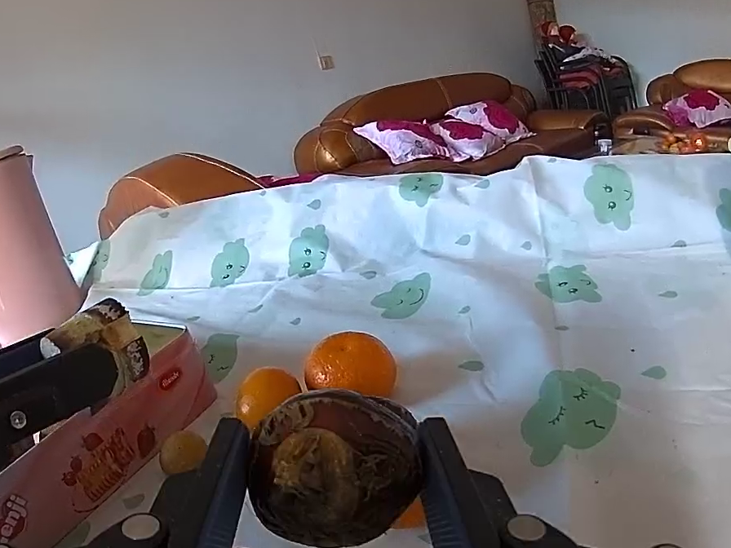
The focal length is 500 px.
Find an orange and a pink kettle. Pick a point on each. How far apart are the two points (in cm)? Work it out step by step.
Orange: at (343, 360), depth ≈ 25.3 cm
Pink kettle: at (20, 287), depth ≈ 49.1 cm
Offset across the image ≈ 35.9 cm
Depth offset = 49.1 - 25.3 = 23.8 cm
Total distance = sqrt(offset across the image^2 + depth offset^2) = sqrt(35.9^2 + 23.8^2) = 43.1 cm
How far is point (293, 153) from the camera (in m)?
2.900
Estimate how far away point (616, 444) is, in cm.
18.3
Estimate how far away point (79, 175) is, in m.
2.250
